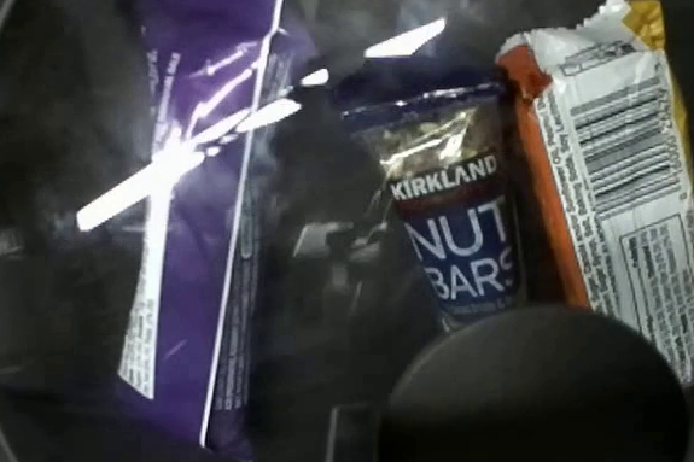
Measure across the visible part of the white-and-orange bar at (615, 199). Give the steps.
Actual size ≈ 3.9 cm
Edges: (544, 216), (692, 182)
Apparent size = sqrt((692 - 544)^2 + (216 - 182)^2) = 152 px
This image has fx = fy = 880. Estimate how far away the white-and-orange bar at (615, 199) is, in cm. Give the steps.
Depth = focal length * actual size / apparent size = 880 * 3.9 / 152 = 22.6 cm
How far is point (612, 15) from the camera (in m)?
0.221
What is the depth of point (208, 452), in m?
0.272
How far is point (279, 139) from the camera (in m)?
0.239
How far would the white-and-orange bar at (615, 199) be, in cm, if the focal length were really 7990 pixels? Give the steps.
Depth = focal length * actual size / apparent size = 7990 * 3.9 / 152 = 205.0 cm
